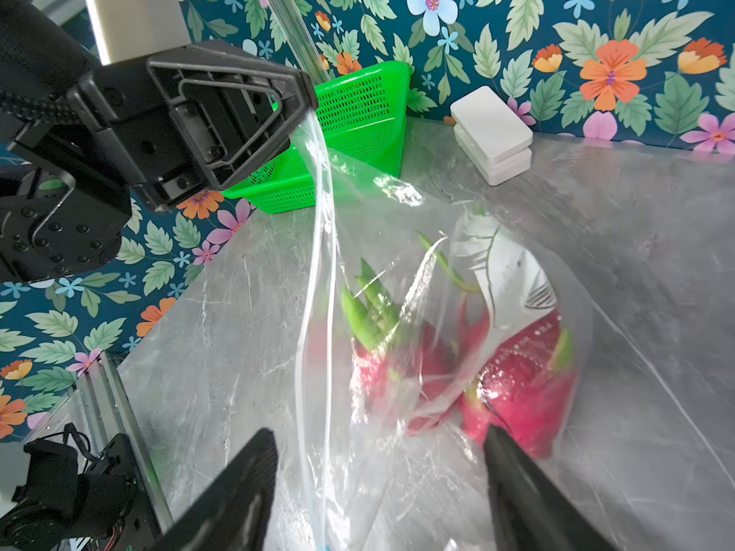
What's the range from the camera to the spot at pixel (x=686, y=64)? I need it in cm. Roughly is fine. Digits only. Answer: 33
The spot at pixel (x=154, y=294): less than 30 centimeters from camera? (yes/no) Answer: no
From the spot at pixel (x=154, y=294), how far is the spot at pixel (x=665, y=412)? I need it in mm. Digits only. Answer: 852
